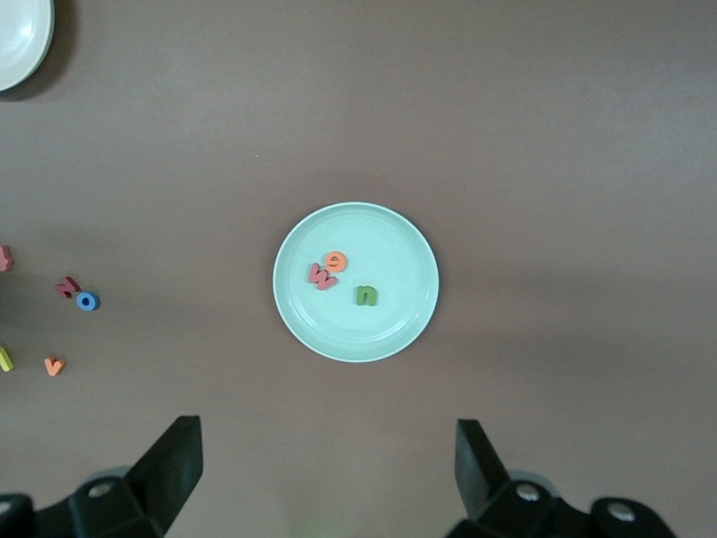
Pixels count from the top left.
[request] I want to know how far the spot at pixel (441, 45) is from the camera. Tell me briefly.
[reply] About 47.6 centimeters.
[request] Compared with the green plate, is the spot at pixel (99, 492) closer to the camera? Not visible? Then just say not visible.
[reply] yes
